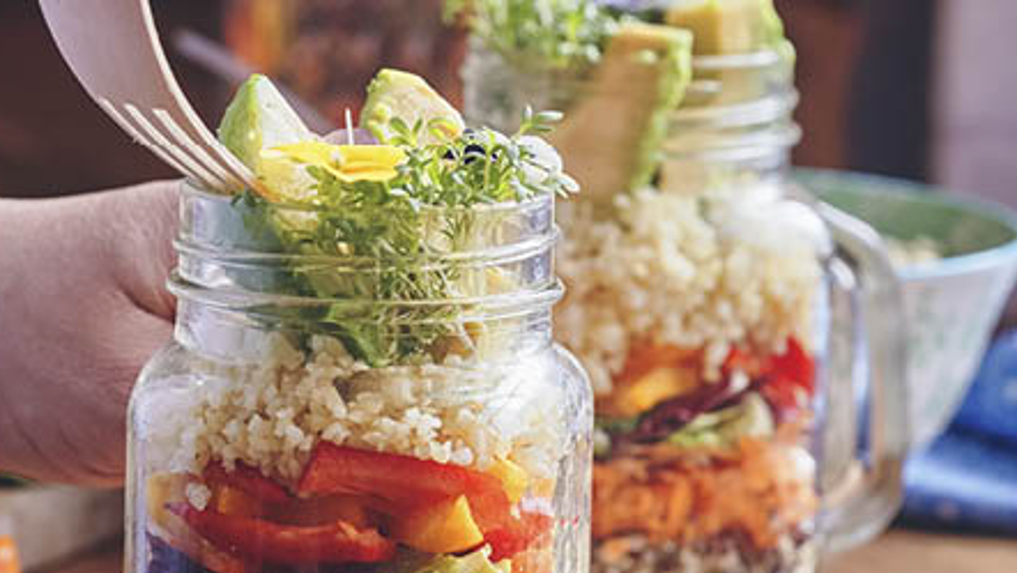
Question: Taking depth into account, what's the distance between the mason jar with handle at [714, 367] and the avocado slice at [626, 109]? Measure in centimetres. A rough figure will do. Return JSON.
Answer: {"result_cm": 6}

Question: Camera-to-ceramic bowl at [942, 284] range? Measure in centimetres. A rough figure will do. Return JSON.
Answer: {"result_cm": 79}

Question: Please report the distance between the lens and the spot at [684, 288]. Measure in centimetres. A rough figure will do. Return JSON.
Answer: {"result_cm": 63}

